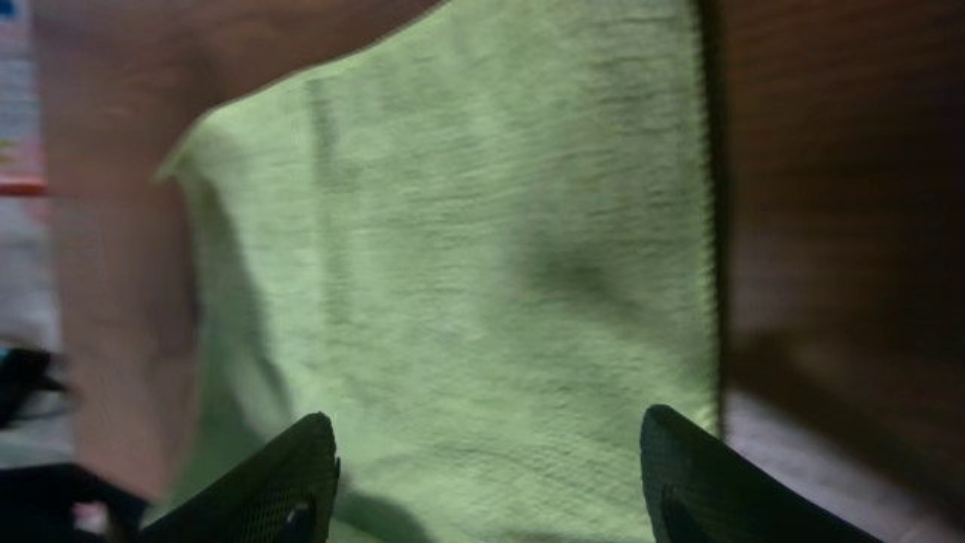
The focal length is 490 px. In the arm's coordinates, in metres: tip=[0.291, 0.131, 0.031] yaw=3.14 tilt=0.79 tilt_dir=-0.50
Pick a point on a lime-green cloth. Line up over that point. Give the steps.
Lime-green cloth: at (447, 190)
Spot straight below the gripper: (593, 391)
Offset right in the picture ~ -0.053 m
Offset up in the picture ~ 0.055 m
Picture right, in the arm's axes = (cos(yaw), sin(yaw)) = (cos(3.14), sin(3.14)) = (-1.000, 0.002)
Picture up, in the arm's axes = (-sin(yaw), cos(yaw)) = (-0.002, -1.000)
Move = offset right * picture right + offset up * picture up = -0.053 * (-1.000, 0.002) + 0.055 * (-0.002, -1.000) = (0.053, -0.055) m
Target = tip + move = (0.291, 0.131) + (0.053, -0.055) = (0.344, 0.076) m
Distance to move = sqrt(0.053**2 + (-0.055)**2) = 0.076 m
Lined up to begin with (within 0.02 m)? 0.076 >= 0.02, so no
